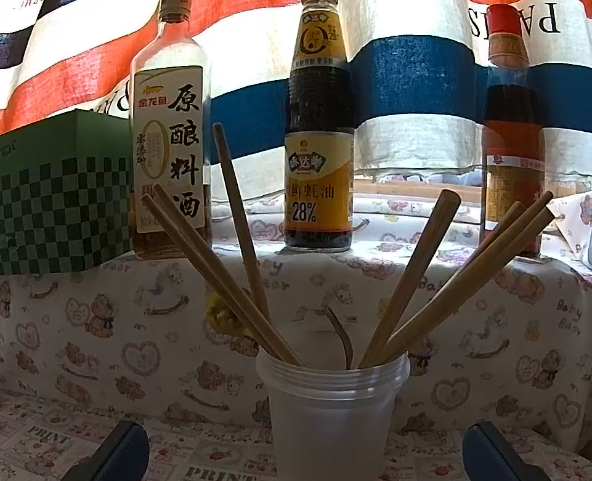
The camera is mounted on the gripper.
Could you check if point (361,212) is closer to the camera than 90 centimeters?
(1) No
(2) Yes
2
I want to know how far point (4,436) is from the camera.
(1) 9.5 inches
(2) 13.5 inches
1
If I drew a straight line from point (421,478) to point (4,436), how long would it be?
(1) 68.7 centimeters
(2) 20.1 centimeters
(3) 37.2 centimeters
3
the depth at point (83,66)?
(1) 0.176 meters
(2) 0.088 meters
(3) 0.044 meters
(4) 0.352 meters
4
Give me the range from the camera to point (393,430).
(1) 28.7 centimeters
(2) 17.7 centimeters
1
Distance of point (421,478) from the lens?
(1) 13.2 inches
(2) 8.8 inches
2
